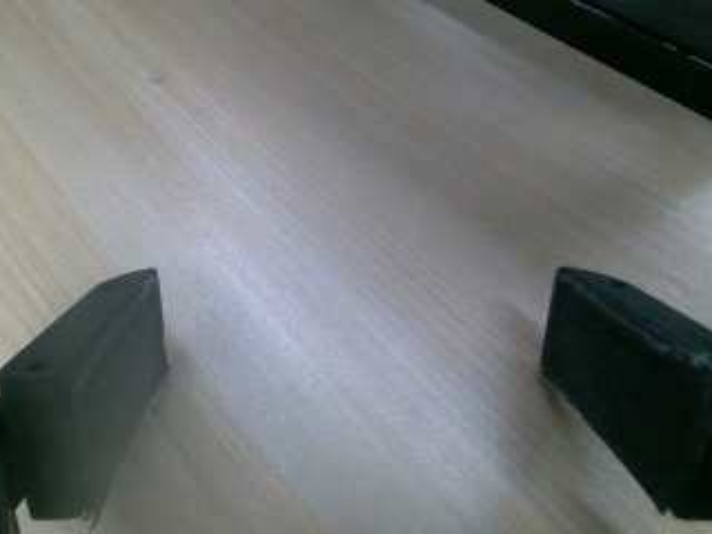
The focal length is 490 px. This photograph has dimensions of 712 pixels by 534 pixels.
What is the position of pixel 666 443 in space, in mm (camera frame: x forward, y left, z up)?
(68, -41, -24)

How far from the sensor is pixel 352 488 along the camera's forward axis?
0.299ft

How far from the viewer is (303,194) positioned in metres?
0.12

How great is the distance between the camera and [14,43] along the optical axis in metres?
0.14

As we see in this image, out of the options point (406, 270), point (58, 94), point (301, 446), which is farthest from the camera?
point (58, 94)

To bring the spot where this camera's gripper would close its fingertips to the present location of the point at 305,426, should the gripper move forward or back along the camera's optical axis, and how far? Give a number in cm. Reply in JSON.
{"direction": "back", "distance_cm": 1.7}

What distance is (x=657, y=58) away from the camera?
0.14 metres

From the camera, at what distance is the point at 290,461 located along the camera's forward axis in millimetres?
92

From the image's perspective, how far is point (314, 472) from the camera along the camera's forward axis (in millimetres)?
92

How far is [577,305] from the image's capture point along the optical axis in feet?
0.27

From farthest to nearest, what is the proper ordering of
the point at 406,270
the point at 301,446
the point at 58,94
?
1. the point at 58,94
2. the point at 406,270
3. the point at 301,446

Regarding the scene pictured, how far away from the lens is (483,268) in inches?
4.56

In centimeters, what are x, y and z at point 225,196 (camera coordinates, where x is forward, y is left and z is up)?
(12.1, 3.3, 1.8)

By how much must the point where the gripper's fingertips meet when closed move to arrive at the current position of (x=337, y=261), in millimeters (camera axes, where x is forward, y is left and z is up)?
(1, 3, 8)

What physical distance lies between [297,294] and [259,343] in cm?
1.4

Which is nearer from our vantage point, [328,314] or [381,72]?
[328,314]

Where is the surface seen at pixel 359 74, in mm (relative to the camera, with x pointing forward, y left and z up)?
(145, -1, 58)

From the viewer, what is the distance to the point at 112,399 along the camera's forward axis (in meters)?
0.06

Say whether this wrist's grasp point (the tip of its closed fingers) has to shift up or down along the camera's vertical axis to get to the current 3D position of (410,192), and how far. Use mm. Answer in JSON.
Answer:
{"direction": "up", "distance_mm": 25}

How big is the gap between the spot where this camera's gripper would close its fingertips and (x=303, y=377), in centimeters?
2.3

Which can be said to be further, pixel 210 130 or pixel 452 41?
pixel 452 41

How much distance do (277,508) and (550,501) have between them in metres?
0.05

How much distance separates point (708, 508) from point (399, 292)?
0.205 ft

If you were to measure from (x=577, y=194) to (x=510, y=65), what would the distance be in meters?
0.05

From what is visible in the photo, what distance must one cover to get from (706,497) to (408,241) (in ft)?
0.23

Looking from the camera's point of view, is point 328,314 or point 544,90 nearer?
point 328,314

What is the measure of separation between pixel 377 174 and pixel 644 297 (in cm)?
6.8
